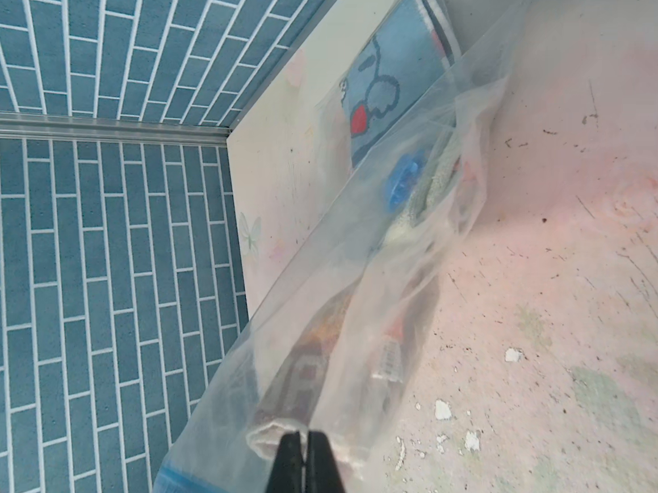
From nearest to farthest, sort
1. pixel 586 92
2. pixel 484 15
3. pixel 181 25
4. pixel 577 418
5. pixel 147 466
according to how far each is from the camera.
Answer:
pixel 586 92
pixel 577 418
pixel 484 15
pixel 181 25
pixel 147 466

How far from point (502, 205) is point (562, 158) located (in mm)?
54

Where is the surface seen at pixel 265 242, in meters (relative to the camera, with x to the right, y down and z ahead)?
(-0.118, -0.007, 0.696)

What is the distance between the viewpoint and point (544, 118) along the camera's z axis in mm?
293

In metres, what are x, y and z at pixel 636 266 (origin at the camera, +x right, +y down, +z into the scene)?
(0.190, 0.011, 0.257)

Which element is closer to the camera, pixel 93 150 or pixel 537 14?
pixel 537 14

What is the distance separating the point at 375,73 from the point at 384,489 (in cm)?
44.5

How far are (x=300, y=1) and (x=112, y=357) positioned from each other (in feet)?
2.114

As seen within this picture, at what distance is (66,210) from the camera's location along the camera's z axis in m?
0.674

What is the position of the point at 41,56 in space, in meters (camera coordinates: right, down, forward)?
(-0.414, -0.255, 0.504)

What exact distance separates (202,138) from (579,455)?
78.5cm

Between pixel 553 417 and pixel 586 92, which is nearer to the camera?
pixel 586 92

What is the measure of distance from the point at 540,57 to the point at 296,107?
0.358 metres

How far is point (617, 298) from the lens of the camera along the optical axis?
26.7 centimetres

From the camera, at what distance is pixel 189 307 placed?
0.775m

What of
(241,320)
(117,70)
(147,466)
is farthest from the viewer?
(241,320)

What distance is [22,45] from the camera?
474mm

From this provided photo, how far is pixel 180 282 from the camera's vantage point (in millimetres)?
771

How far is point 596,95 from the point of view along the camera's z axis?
26.5cm

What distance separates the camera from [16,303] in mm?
611

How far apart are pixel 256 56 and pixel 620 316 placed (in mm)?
572

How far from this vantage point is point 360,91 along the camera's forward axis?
0.436 m

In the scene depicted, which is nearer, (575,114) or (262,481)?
(262,481)
